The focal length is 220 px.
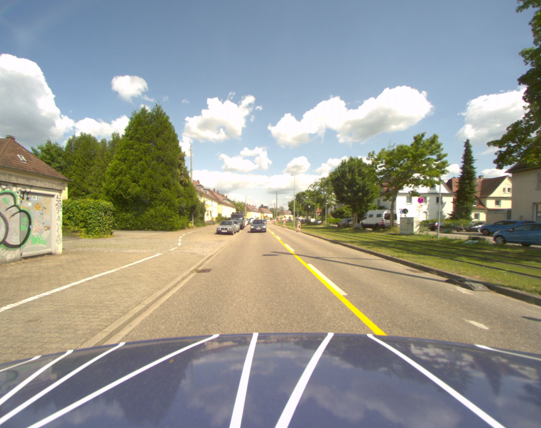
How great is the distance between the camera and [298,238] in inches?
711

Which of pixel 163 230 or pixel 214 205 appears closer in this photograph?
pixel 163 230

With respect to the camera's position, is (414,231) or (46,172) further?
(46,172)

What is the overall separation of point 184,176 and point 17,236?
19.8 meters

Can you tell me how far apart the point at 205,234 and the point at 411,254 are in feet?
54.5

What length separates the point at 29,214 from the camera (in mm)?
6783

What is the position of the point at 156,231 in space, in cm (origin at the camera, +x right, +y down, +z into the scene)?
(-1185, 181, 2197)

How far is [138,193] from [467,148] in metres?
51.3

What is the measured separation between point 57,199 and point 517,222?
110 ft

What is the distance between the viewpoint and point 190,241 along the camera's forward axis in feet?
50.2

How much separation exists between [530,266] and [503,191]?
187ft

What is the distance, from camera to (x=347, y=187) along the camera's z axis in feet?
106

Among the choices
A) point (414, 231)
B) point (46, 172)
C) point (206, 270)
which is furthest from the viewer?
point (46, 172)

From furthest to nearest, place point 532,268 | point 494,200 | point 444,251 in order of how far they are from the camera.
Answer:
point 494,200, point 444,251, point 532,268

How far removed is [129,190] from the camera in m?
21.3

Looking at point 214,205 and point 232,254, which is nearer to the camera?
point 232,254

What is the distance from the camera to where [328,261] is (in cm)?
869

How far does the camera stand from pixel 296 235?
21.8 metres

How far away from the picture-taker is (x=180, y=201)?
76.9ft

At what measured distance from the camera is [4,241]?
593cm

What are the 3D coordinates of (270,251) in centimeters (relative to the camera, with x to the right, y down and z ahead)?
(-7, 189, 1092)

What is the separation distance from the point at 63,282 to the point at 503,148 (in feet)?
63.8

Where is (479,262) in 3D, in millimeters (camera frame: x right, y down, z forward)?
(8103, 1909, 9195)
